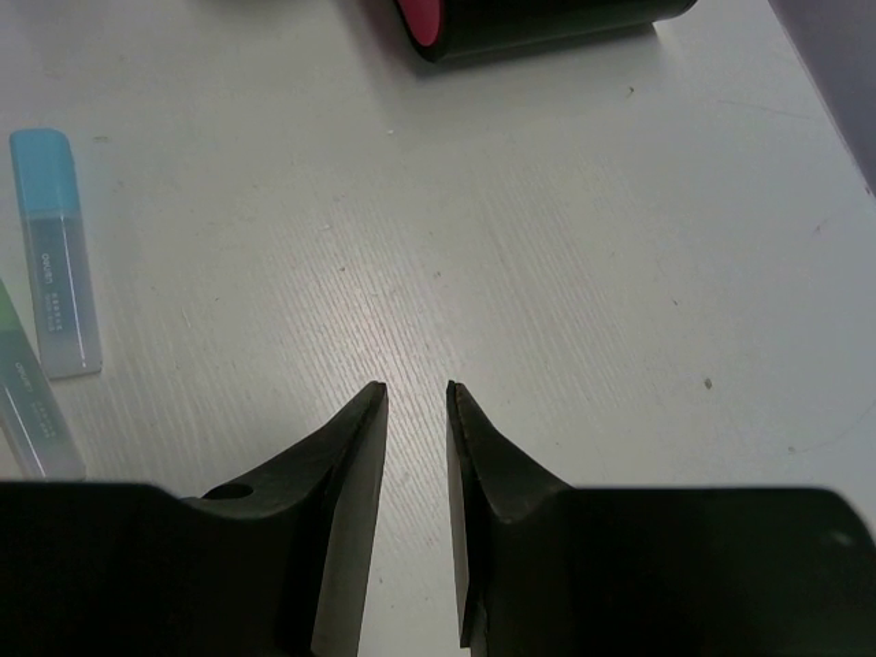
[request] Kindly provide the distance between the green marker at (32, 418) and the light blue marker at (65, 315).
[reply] 4.9 centimetres.
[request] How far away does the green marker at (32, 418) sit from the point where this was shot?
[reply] 23.5 centimetres.
